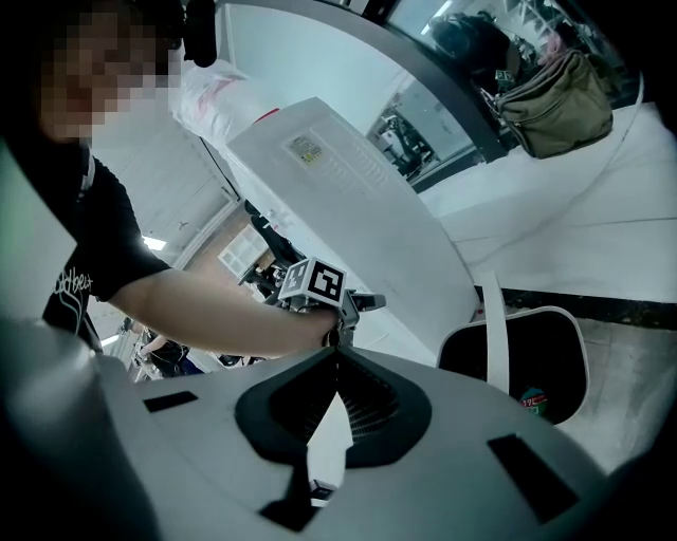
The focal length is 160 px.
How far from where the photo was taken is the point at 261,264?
3.32 meters

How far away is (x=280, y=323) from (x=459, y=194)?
0.53 metres

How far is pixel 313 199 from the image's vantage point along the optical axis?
295 millimetres

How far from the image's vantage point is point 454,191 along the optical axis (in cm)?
39.7

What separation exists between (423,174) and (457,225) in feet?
1.49

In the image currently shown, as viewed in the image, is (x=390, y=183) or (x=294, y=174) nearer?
(x=294, y=174)

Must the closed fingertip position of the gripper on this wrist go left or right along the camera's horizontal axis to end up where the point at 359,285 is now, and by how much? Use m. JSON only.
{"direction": "right", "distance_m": 0.059}

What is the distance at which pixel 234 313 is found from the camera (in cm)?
17.0

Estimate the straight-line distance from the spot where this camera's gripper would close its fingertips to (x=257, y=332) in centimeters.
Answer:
11.7

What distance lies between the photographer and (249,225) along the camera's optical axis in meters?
3.19

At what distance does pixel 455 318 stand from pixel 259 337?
0.54 m

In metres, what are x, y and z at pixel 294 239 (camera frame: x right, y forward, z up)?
(-0.140, 0.529, 0.089)

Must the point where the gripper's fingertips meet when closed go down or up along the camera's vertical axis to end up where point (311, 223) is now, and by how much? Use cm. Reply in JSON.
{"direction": "up", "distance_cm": 13.3}

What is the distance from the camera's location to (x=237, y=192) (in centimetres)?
304.3

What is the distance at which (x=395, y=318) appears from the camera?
1.149 feet

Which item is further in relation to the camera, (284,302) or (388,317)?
(388,317)

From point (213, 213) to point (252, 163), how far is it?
12.413ft

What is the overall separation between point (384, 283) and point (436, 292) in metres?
0.18

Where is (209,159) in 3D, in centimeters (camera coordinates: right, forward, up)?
(-194.1, 178.3, 164.8)

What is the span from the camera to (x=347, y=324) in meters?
0.23

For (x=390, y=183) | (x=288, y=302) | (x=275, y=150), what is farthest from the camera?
(x=390, y=183)

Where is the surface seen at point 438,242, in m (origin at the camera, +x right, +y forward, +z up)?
(0.285, 0.392, 0.064)

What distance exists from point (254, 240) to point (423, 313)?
352.7cm

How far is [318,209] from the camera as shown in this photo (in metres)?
0.30

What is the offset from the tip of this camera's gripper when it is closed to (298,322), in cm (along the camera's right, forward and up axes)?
(-4.3, 9.9, -2.5)

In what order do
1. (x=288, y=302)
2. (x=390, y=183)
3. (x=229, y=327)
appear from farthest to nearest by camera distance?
(x=390, y=183) > (x=288, y=302) > (x=229, y=327)

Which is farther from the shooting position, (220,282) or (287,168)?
(220,282)
